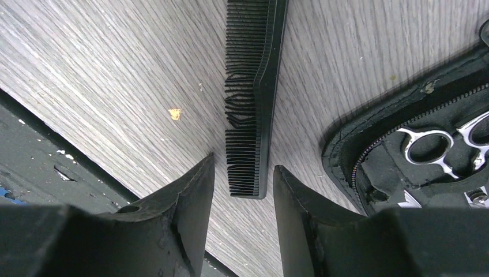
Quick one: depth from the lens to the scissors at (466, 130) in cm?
around 12.6 centimetres
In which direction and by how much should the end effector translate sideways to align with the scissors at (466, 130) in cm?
11.6 centimetres right
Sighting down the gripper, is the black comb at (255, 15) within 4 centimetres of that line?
no
